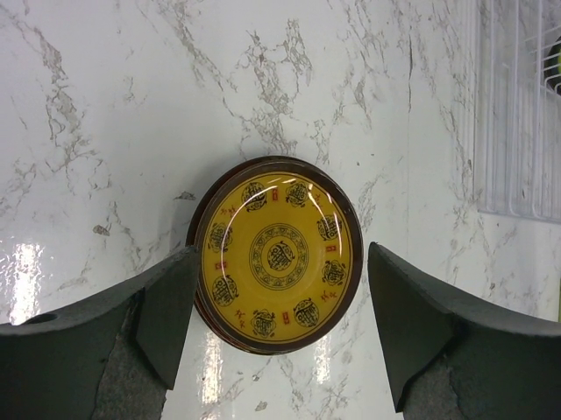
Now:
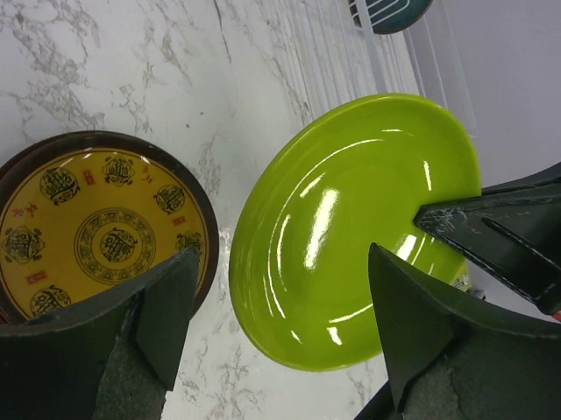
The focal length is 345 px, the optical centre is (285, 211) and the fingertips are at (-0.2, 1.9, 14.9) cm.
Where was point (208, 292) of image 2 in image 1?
[339, 320]
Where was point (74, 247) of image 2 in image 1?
[250, 248]
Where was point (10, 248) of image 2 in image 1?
[212, 238]
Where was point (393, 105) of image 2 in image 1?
out of view
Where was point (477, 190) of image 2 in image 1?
out of view
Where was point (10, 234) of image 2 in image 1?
[214, 227]
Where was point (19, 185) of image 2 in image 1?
[231, 191]
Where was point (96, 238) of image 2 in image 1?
[267, 246]
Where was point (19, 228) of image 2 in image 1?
[221, 224]
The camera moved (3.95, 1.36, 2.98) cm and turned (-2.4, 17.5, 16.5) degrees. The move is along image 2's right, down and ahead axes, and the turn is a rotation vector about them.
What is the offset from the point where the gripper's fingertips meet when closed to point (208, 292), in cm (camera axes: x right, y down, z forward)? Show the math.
Match in image 1: (339, 320)
Lens distortion: small
Without the rotation = (339, 320) rotated by (2.4, -17.5, -16.5) degrees = (260, 299)
Disparity in x = 260 − 208 = 52 px
Pixels from centre = 260 − 285 = -25 px
Depth = (focal length × move right − pixels from centre × move ahead) ÷ disparity = (345 × 3.95 − (-25) × 2.98) ÷ 52 = (1362.75 − (-74.5)) ÷ 52 = 1437.25 ÷ 52 = 27.6 cm
Right of the camera = (x − centre x) × depth ÷ focal length = (208 − 285) × 27.6 ÷ 345 = -6.2 cm
Down from the camera = (y − centre y) × depth ÷ focal length = (292 − 211) × 27.6 ÷ 345 = 6.5 cm
Offset = (right, down, depth) − fingertips = (-6.2, 6.5, 27.6) − (-0.2, 1.9, 14.9) = (-6.0, 4.6, 12.7) cm
Is that point where the fingertips would close? no
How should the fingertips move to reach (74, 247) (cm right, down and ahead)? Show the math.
Match in image 1: (250, 248)
Lens distortion: small
Without the rotation = (250, 248) rotated by (2.4, -17.5, -16.5) degrees = (150, 261)
Disparity in x = 150 − 74 = 76 px
Pixels from centre = 150 − 285 = -135 px
Depth = (focal length × move right − pixels from centre × move ahead) ÷ disparity = (345 × 3.95 − (-135) × 2.98) ÷ 76 = (1362.75 − (-402.3)) ÷ 76 = 1765.05 ÷ 76 = 23.2 cm
Right of the camera ≈ -14.4 cm
Down from the camera ≈ 2.5 cm
Offset = (right, down, depth) − fingertips = (-14.4, 2.5, 23.2) − (-0.2, 1.9, 14.9) = (-14.2, 0.6, 8.3) cm
Is that point where the fingertips would close? no
